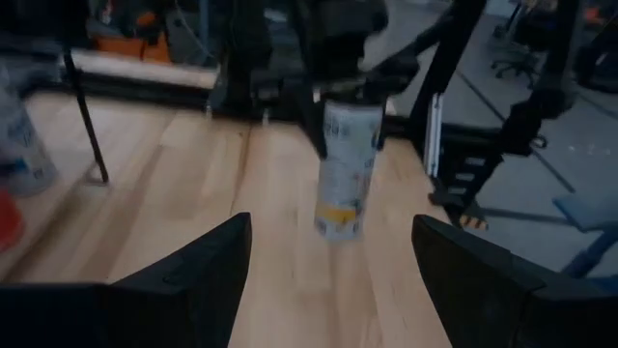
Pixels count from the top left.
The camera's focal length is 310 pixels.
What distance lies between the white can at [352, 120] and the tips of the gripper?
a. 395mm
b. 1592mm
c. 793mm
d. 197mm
d. 197mm
